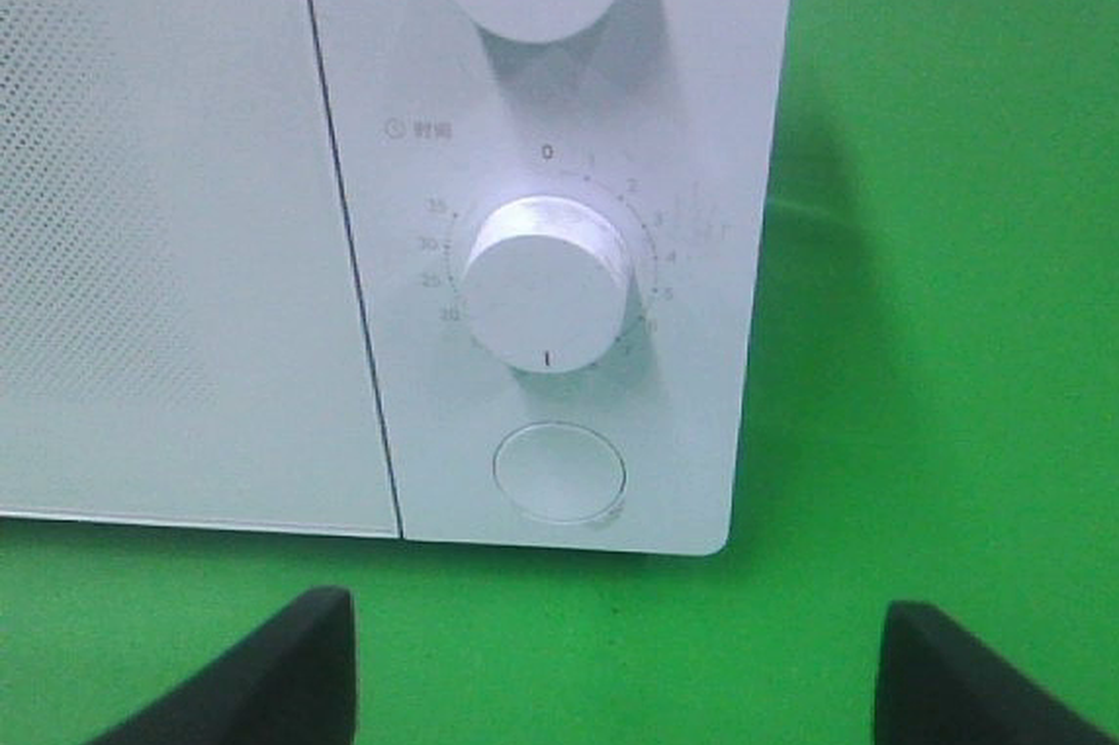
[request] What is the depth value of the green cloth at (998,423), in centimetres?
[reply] 35.0 cm
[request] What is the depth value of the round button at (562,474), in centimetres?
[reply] 25.7 cm
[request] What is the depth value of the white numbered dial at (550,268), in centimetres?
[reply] 20.4 cm
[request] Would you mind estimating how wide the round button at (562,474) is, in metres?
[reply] 0.034 m
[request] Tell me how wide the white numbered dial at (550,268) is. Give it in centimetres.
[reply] 3.5 cm
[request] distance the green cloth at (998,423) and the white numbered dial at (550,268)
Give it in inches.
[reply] 8.3 in
